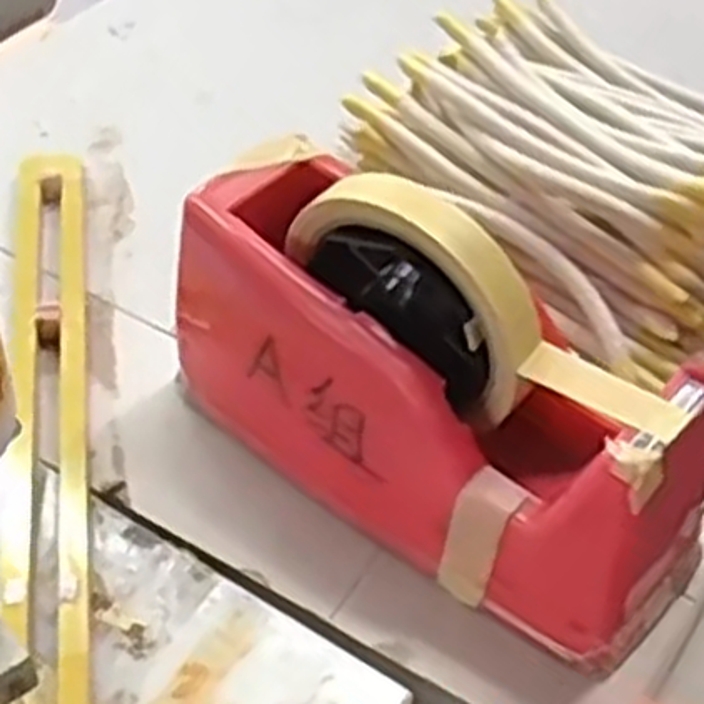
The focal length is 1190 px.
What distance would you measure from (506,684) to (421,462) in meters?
0.080

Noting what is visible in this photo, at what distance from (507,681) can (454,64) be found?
30.7cm

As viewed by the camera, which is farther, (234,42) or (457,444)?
(234,42)

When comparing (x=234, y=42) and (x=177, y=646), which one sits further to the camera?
(x=234, y=42)

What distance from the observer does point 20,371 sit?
48.0 centimetres

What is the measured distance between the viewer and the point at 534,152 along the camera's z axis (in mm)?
513

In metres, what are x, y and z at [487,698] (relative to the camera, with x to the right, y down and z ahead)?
(0.045, 0.115, 0.388)

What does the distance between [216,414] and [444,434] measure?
113mm

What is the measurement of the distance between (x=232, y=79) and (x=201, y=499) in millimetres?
287

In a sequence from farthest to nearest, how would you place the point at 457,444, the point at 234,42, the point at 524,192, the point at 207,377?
1. the point at 234,42
2. the point at 524,192
3. the point at 207,377
4. the point at 457,444

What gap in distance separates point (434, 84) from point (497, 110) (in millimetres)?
42

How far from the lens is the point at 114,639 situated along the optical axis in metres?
0.399

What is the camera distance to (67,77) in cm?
63.1

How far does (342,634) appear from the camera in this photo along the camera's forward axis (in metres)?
0.403

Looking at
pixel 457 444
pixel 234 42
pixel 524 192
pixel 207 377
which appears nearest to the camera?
pixel 457 444

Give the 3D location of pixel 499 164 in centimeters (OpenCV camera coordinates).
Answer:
(6.4, -8.1, 52.1)

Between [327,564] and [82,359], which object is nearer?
[327,564]

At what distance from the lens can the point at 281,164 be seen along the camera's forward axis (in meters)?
0.431

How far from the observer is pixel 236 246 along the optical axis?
411 mm

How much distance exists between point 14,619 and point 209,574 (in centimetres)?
6.9

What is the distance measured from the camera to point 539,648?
0.400 meters

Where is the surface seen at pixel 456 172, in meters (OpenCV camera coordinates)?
(0.046, -0.079, 0.533)

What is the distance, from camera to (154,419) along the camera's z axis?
0.470m
